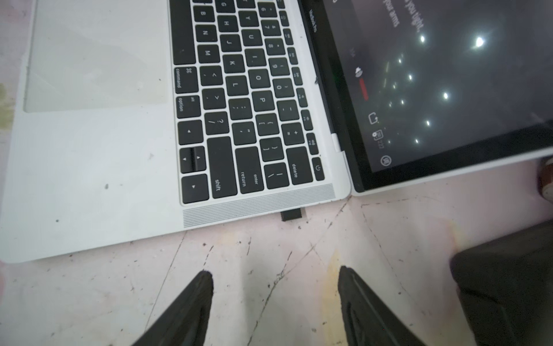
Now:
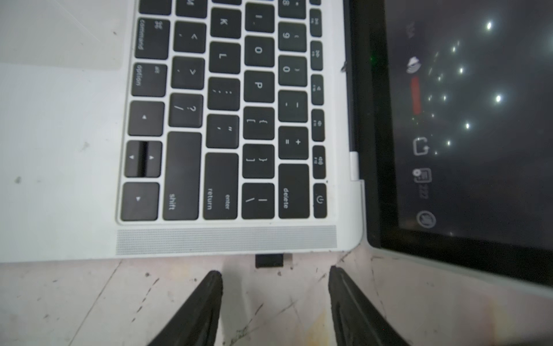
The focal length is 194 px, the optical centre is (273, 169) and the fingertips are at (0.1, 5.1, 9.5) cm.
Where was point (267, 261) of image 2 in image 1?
[290, 216]
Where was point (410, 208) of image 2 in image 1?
[375, 157]
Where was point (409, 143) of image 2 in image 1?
[366, 118]
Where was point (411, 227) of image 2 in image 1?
[378, 169]
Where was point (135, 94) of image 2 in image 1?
[180, 117]
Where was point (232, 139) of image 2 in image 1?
[251, 137]
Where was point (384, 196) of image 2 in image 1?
[359, 156]
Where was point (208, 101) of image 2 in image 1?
[230, 115]
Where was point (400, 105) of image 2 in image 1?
[355, 96]
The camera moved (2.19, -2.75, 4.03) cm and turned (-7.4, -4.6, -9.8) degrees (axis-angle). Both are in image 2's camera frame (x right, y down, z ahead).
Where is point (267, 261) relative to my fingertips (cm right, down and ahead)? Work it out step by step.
Match in image 1: (290, 216)
Lens distortion: small
Without the rotation = (290, 216) rotated by (7.4, 4.6, 9.8) degrees = (299, 194)
Shift in y = 194 - 261 = -67 px
Pixels from centre = 194 - 169 = 25 px
Depth = (focal length × move down - pixels from centre × move ahead) / shift = (194 × (-2.75) - 25 × 4.03) / (-67) = (-533.5 - 100.75) / (-67) = -634.25 / (-67) = 9.5 cm
Right of the camera ≈ -0.3 cm
Down from the camera ≈ 4.2 cm
From the fingertips = (right, down, depth) - fingertips = (-0.3, 4.2, 9.5) - (0.1, 5.1, 9.5) = (-0.4, -0.9, 0.0) cm
Between the fingers? yes
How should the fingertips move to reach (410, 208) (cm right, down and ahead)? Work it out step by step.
Match in image 1: (375, 157)
Lens distortion: small
Without the rotation = (375, 157) rotated by (7.4, 4.6, 9.8) degrees = (400, 151)
Shift in y = 151 - 208 = -57 px
Pixels from centre = 151 - 169 = -18 px
Depth = (focal length × move down - pixels from centre × move ahead) / shift = (194 × (-2.75) - (-18) × 4.03) / (-57) = (-533.5 - (-72.54)) / (-57) = -460.96 / (-57) = 8.1 cm
Right of the camera = (x - centre x) × depth / focal length = (410 - 273) × 8.1 / 194 = 5.7 cm
Down from the camera = (y - centre y) × depth / focal length = (208 - 169) × 8.1 / 194 = 1.6 cm
From the fingertips = (right, down, depth) - fingertips = (5.7, 1.6, 8.1) - (0.1, 5.1, 9.5) = (5.6, -3.5, -1.4) cm
Between the fingers? no
